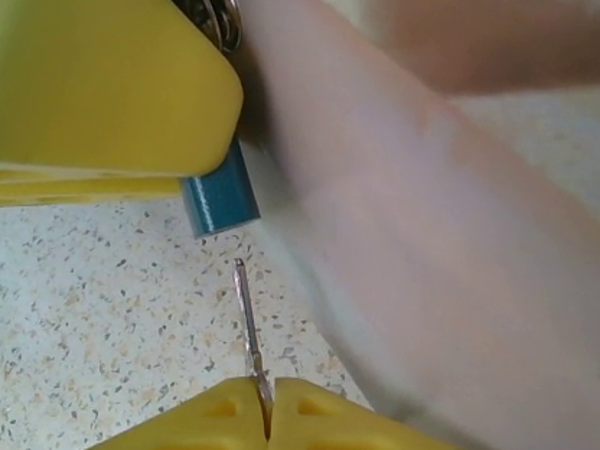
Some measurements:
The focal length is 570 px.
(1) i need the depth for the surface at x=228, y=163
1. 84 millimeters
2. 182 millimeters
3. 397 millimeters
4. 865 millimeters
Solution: 1
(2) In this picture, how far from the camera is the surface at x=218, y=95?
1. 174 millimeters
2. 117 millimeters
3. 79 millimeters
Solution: 3
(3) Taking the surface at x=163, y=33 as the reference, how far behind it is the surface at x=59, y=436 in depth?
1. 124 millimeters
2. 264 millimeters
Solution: 1
